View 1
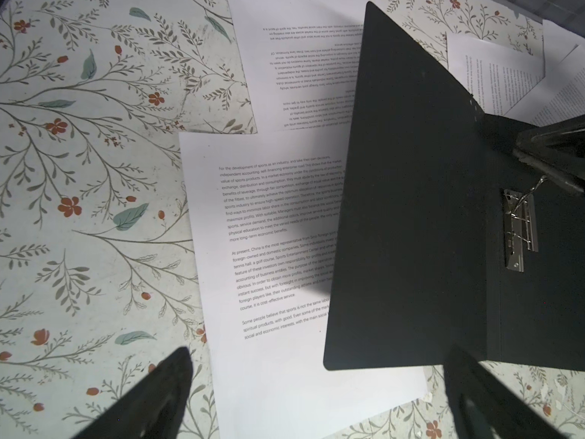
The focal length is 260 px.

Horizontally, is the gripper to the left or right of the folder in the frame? Left
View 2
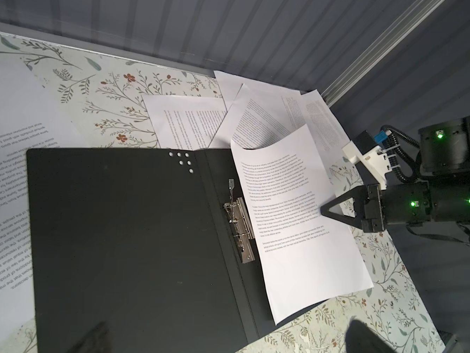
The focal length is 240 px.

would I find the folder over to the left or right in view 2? Left
